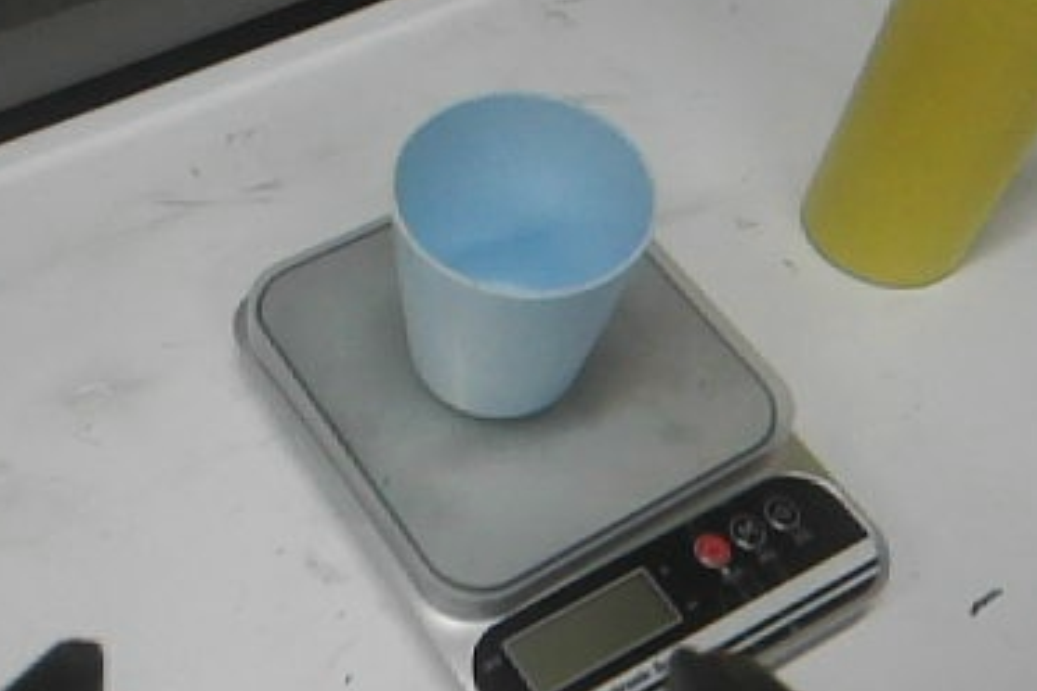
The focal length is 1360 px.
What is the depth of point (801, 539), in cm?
44.0
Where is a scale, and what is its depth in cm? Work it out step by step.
Position in the image: (650, 516)
Edge pixels: (385, 557), (734, 332)
Size in pixels = sqrt((734 - 385)**2 + (557 - 332)**2) = 415 px
True size ~ 14.3 cm
Depth = focal length * true size / size in pixels = 1360 * 14.3 / 415 = 46.9 cm
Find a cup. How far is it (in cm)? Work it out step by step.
Position in the image: (522, 190)
Edge pixels: (524, 93), (524, 413)
Size in pixels = 413 - 93 = 320 px
True size ~ 9.7 cm
Depth = focal length * true size / size in pixels = 1360 * 9.7 / 320 = 41.2 cm
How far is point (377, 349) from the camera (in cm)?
45.1
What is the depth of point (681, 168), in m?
0.555
